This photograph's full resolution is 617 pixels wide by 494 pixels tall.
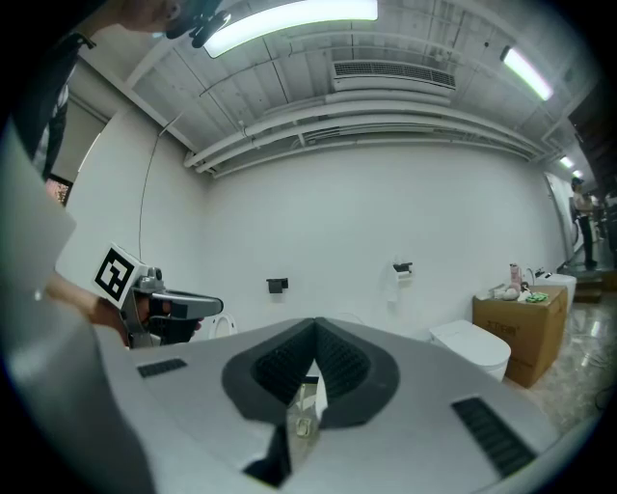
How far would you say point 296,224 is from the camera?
147.4cm

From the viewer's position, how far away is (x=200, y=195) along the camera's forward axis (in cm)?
170.3

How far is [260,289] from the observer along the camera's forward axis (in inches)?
55.81

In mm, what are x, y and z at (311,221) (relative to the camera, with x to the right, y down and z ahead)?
(-18, -238, 1446)

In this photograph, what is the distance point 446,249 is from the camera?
3.742 ft

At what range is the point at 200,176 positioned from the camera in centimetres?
170.5

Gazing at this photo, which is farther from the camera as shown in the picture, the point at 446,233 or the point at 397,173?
the point at 397,173

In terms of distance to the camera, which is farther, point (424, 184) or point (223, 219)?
point (223, 219)

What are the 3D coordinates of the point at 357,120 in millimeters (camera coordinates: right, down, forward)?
(455, -1310, 1214)

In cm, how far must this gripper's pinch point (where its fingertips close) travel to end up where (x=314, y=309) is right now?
129.9

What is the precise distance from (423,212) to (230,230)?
2157 millimetres

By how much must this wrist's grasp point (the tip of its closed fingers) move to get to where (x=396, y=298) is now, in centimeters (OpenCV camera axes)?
(70.6, 39.8, 98.5)

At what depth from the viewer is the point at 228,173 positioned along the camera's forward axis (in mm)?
1757

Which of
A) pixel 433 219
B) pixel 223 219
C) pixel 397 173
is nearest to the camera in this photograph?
pixel 433 219

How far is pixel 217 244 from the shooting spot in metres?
1.632

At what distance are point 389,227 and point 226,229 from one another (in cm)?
185.2

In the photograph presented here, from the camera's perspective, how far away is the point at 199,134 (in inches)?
53.43

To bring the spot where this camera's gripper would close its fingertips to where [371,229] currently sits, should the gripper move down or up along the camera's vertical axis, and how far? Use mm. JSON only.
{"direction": "up", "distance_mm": 205}

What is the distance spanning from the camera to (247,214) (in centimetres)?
161.9

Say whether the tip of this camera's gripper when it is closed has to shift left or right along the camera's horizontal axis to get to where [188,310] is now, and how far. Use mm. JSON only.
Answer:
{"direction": "left", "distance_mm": 161}

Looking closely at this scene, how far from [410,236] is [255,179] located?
6.164ft

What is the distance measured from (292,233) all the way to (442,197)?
1.668 meters

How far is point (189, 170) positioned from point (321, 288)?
229.7 centimetres

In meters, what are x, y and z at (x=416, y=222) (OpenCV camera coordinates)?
(1.014, -0.224, 1.249)

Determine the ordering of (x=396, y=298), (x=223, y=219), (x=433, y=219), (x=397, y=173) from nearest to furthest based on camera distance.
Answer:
(x=396, y=298), (x=433, y=219), (x=397, y=173), (x=223, y=219)

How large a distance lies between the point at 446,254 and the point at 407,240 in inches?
17.88

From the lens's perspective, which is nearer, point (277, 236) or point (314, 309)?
point (314, 309)
